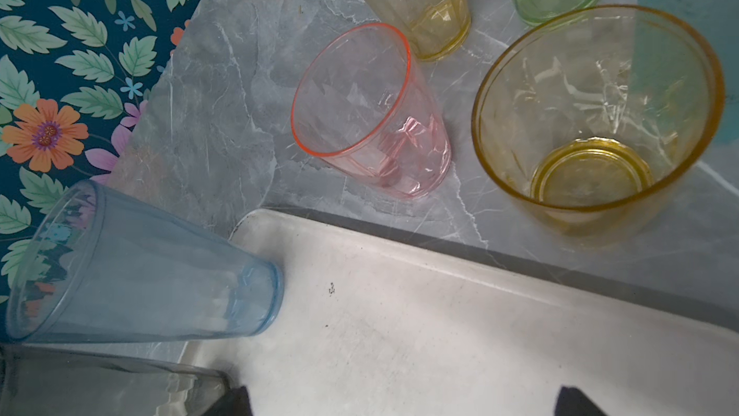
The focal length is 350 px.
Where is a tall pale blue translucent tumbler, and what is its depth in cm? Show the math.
Pixel: (124, 273)
Edge pixels: (144, 203), (144, 341)
Span in the image = 341 - 203 = 138 px
Actual span ≈ 7.9 cm
Depth = focal length · actual span / span in the image = 350 · 7.9 / 138 = 20.0 cm
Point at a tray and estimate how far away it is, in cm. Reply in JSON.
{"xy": [409, 367], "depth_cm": 22.0}
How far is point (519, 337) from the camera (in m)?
0.195
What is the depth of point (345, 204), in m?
0.296
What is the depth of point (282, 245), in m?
0.310
